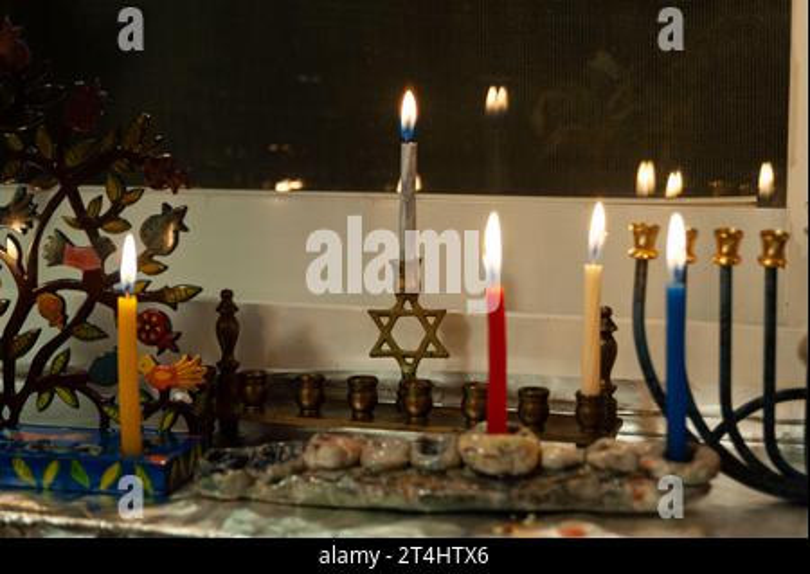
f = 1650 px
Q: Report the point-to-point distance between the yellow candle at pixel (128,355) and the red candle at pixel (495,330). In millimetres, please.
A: 187 millimeters
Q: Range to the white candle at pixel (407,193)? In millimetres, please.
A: 894 millimeters
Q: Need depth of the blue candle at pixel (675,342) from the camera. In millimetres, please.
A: 788 millimeters
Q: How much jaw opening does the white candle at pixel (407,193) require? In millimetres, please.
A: 8 millimeters
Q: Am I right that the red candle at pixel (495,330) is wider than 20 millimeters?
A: No
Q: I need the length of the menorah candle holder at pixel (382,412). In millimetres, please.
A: 217 millimeters
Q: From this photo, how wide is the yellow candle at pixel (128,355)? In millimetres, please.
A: 9 millimeters
